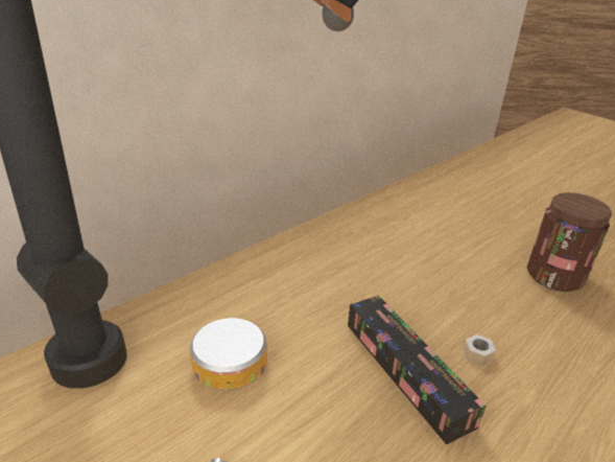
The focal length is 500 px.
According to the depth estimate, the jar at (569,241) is 66.9 centimetres from the camera.
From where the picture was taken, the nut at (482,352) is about 58.0 centimetres away.
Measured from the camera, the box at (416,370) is 52.7 centimetres away.
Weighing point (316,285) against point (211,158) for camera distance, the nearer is point (316,285).
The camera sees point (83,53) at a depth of 70.8 centimetres.
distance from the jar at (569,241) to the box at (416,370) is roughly 31.0 centimetres
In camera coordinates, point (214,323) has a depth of 58.7 centimetres.
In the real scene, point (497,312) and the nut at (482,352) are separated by 11.0 centimetres, point to point.
